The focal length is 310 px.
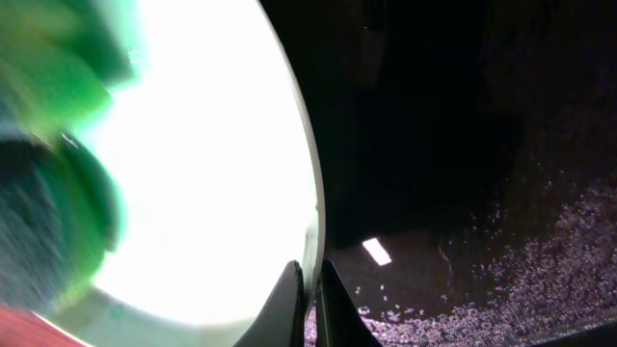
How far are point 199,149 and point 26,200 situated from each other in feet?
0.235

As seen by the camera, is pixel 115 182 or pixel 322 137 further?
pixel 115 182

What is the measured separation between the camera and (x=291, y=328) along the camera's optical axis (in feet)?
0.197

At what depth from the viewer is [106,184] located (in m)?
0.124

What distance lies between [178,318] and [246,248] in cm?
5.9

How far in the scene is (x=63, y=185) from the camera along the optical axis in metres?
0.123

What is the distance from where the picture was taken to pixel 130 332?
149 millimetres

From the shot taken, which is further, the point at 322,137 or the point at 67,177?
the point at 67,177

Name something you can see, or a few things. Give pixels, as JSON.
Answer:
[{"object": "black tray floor", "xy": [463, 193]}]

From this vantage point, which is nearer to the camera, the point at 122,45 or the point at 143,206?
the point at 122,45

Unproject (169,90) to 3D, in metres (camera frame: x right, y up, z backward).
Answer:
(-0.044, 0.026, -0.100)

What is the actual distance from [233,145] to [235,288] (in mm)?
60

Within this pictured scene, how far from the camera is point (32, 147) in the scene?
4.53 inches

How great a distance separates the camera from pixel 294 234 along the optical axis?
10.6cm

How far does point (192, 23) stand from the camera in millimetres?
90

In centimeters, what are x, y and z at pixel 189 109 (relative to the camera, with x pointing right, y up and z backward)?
(-3.8, 2.0, -10.1)

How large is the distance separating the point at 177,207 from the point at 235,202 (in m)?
0.026

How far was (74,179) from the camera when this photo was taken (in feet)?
0.405
